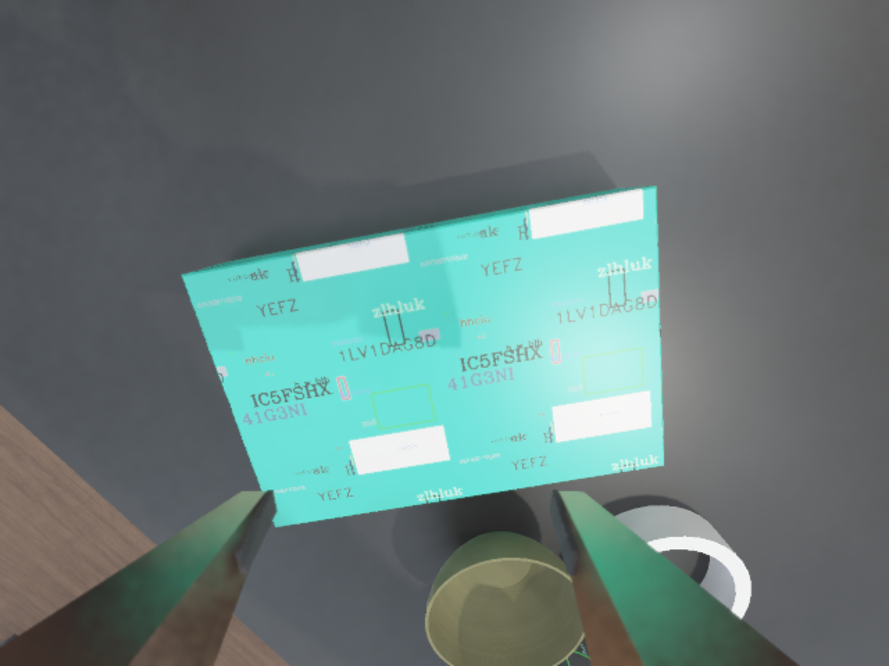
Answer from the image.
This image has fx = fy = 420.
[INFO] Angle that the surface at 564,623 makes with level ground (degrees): 73
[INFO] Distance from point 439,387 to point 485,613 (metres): 0.160
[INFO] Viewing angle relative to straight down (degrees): 17
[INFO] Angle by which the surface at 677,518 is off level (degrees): 90
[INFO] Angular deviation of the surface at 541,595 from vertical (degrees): 38
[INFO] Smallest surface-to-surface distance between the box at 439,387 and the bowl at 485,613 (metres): 0.032
